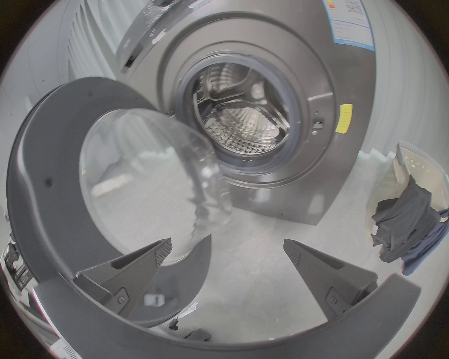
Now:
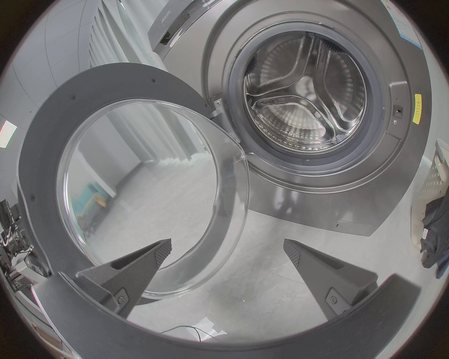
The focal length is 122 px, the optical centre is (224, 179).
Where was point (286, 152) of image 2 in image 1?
[230, 153]
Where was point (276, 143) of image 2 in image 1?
[223, 146]
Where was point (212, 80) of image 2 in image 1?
[167, 98]
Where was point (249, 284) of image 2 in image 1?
[211, 263]
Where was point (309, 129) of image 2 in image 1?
[263, 130]
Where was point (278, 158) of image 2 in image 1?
[222, 160]
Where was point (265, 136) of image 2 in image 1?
[214, 141]
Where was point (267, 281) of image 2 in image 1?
[225, 260]
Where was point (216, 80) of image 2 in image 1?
[169, 99]
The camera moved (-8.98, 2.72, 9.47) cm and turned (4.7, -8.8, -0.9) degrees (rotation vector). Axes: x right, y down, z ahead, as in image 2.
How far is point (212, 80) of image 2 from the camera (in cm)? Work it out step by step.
Same point in image 1: (167, 98)
Lens distortion: too large to triangulate
Depth ~ 24.3 cm
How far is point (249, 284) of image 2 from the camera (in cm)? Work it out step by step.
Same point in image 1: (211, 263)
Lens distortion: too large to triangulate
Depth ~ 37.6 cm
